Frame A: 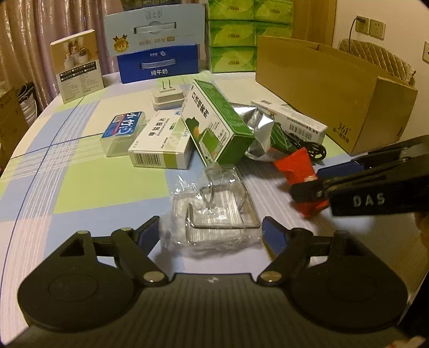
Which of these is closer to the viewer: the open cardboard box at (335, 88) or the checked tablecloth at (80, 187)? Looking at the open cardboard box at (335, 88) and the checked tablecloth at (80, 187), the camera sits closer to the checked tablecloth.
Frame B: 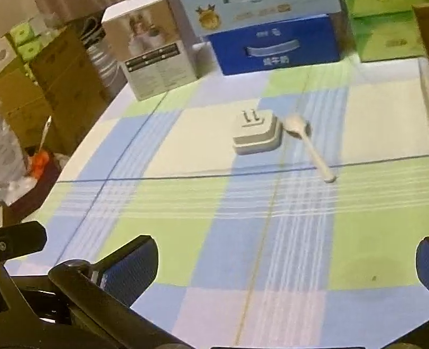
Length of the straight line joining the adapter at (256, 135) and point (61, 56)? Straight-line distance, the adapter at (256, 135) to point (61, 56): 114.6 cm.
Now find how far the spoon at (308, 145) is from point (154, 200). The direct distance between point (154, 200) and the spoon at (308, 145) works out to 22.0 cm.
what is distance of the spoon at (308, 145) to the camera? The spoon at (308, 145) is at a depth of 49.4 cm.
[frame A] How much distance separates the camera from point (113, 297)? Point (113, 297) lies at roughly 4.6 cm from the camera.
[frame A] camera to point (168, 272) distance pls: Point (168, 272) lies at roughly 14.1 cm from the camera.
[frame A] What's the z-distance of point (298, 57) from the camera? Relative to the camera, point (298, 57) sits at a depth of 29.6 cm.
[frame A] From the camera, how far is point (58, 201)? Judging by eye, point (58, 201) is 18.9 cm from the camera.
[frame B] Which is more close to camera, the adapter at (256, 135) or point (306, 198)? Measured from the camera, the closer of the adapter at (256, 135) and point (306, 198) is point (306, 198).
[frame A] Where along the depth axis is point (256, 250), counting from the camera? Point (256, 250) appears at a camera distance of 15.3 cm.
